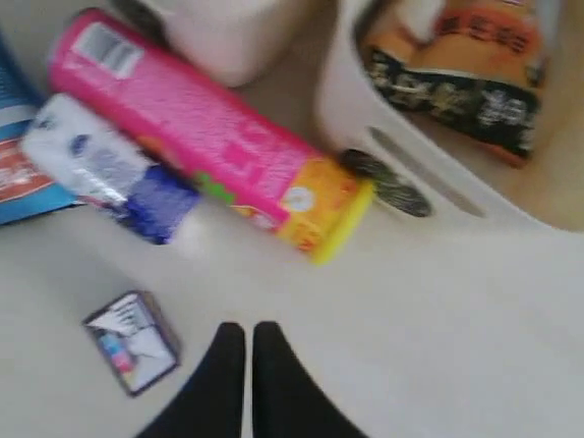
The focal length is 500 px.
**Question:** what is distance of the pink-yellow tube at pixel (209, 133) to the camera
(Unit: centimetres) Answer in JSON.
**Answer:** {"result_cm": 31.0}

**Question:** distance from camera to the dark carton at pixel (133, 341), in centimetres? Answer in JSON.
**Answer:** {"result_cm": 26.4}

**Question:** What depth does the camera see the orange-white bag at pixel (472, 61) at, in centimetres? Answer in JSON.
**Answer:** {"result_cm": 30.2}

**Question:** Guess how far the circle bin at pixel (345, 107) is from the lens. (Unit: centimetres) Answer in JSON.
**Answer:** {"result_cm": 28.4}

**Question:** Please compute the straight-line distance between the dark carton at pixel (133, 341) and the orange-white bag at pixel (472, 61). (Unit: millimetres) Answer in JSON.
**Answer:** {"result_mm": 253}

